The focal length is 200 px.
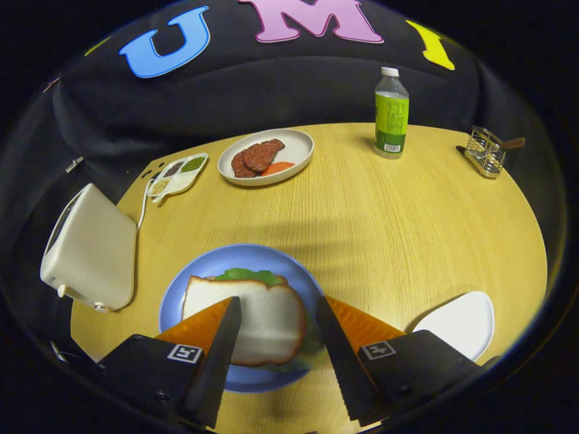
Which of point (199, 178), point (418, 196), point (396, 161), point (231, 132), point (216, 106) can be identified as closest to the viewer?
point (418, 196)

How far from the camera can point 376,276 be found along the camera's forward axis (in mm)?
206

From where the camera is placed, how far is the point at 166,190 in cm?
39.9

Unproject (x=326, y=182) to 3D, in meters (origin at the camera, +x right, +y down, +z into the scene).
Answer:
(0.063, -0.067, 0.329)

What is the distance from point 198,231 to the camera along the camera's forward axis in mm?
309

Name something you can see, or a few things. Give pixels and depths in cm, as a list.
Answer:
- blue plate (202, 265): 22.7 cm

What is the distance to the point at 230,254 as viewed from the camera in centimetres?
23.3

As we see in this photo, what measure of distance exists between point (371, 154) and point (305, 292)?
0.338 metres

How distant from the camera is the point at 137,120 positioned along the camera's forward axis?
1.571ft

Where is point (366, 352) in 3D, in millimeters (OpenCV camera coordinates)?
(35, 67, 61)

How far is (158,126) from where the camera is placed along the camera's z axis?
52.7 cm

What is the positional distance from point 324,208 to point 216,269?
182 mm

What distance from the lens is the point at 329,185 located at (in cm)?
32.3

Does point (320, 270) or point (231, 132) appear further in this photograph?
point (231, 132)

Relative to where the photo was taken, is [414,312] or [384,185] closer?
[414,312]

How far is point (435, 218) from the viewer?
239 mm

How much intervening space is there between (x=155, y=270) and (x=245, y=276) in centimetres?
19.9

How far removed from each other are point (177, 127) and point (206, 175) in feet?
1.093
